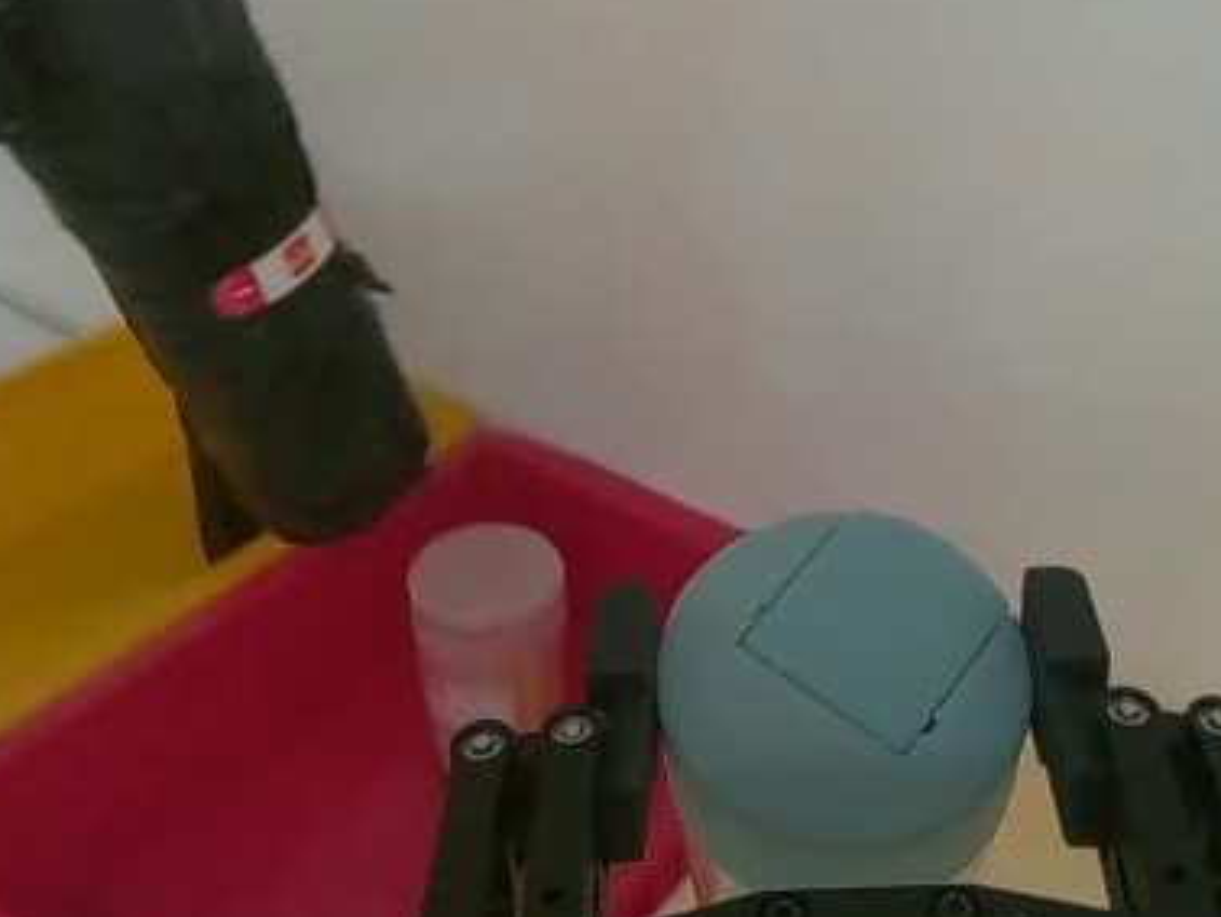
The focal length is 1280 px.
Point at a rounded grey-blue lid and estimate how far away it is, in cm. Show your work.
Position in the image: (840, 701)
Edge pixels: (659, 706), (1031, 694)
Size in pixels = √((1031 - 659)² + (706 - 694)²) = 372 px
Physical size ≈ 4.6 cm
Distance from the camera = focal length × physical size / size in pixels = 1280 × 4.6 / 372 = 15.8 cm
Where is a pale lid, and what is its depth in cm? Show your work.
Position in the image: (480, 617)
Edge pixels: (409, 576), (561, 576)
Size in pixels = 561 - 409 = 152 px
Physical size ≈ 4.8 cm
Distance from the camera = focal length × physical size / size in pixels = 1280 × 4.8 / 152 = 40.4 cm
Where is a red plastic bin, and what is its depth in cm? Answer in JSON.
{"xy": [72, 860], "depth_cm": 37.7}
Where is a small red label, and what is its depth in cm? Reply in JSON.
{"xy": [270, 270], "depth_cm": 25.0}
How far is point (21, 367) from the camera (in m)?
0.506
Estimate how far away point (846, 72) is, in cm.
36.3
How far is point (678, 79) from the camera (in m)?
0.396
